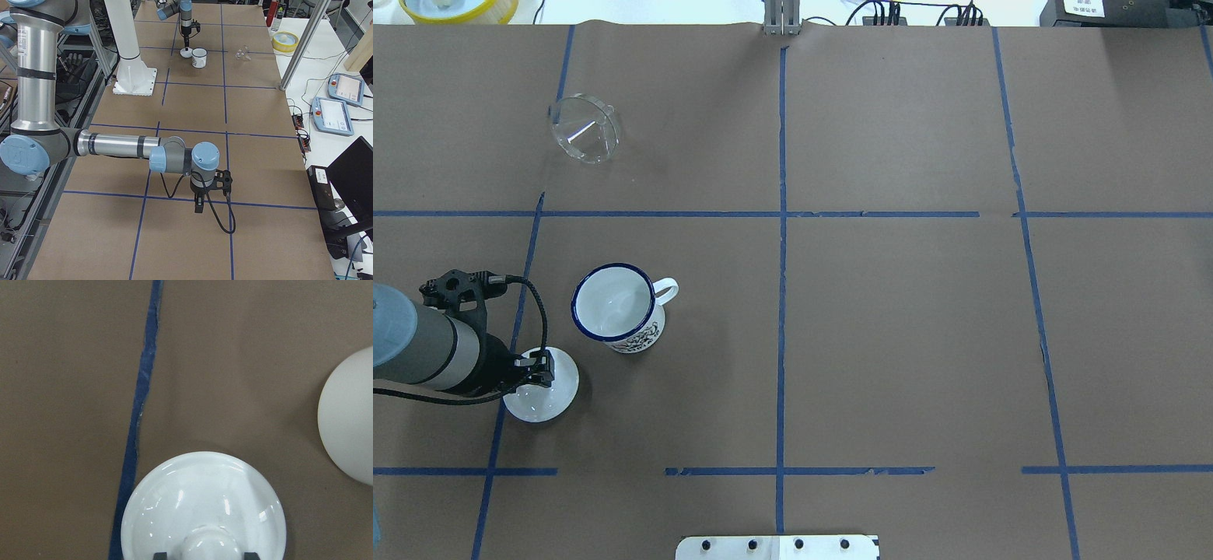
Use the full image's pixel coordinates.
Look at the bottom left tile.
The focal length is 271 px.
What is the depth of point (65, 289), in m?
0.181
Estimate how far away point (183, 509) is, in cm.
16.6
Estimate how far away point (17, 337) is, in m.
0.180
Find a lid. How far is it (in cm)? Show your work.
Position in the image: (204, 502)
Opposite edges: (127, 505), (281, 505)
Span in the image = 281 - 127 = 154 px
Actual span ≈ 9.8 cm
Distance from the camera = focal length × actual span / span in the image = 271 × 9.8 / 154 = 17.2 cm
